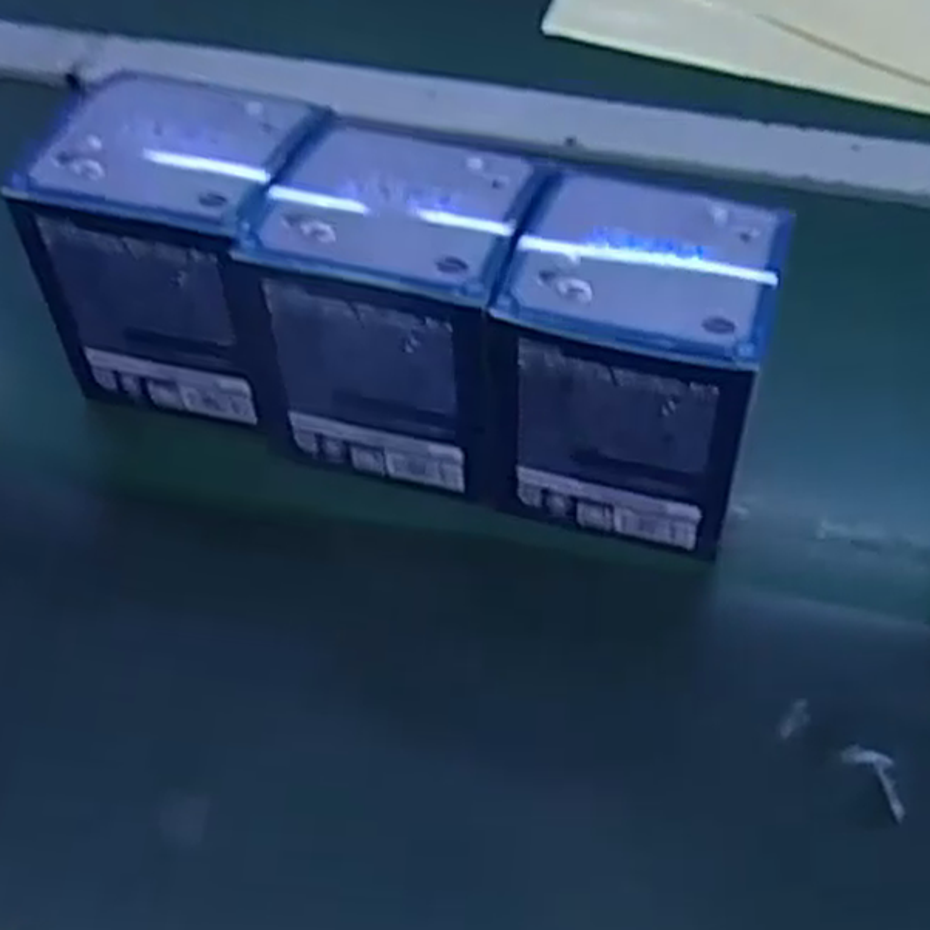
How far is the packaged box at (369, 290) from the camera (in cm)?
38.8
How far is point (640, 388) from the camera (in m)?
0.340
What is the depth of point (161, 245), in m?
0.363
